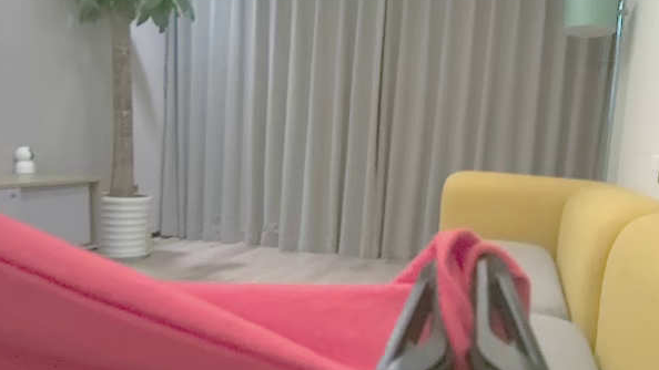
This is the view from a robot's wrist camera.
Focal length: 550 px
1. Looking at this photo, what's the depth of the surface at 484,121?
3.49 meters
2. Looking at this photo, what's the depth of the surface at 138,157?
3.89 meters
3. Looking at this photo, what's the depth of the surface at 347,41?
3.74 meters
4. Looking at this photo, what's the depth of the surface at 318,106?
3.82 meters
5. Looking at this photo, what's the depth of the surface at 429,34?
3.57 meters
